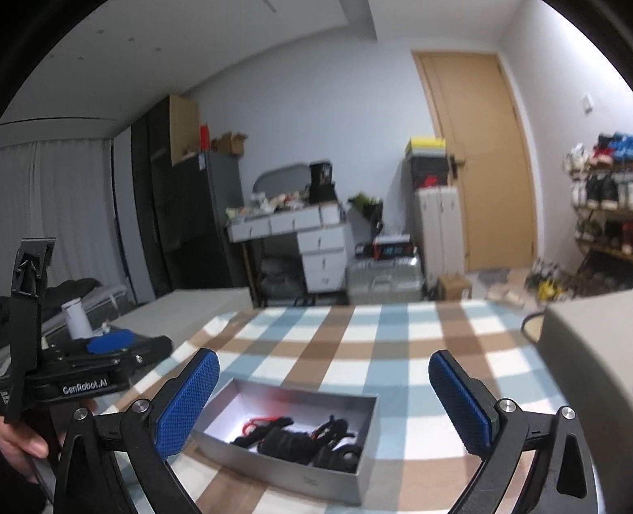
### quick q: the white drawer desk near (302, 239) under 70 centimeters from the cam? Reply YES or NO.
NO

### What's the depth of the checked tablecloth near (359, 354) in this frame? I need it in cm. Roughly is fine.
40

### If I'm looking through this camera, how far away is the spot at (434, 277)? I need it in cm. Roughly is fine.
155

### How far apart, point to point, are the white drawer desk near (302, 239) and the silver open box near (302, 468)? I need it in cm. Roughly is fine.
172

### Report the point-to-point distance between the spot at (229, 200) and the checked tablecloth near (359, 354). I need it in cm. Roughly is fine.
210

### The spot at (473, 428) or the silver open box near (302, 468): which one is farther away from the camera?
silver open box near (302, 468)

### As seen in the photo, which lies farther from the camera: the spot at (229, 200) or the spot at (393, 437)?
spot at (229, 200)

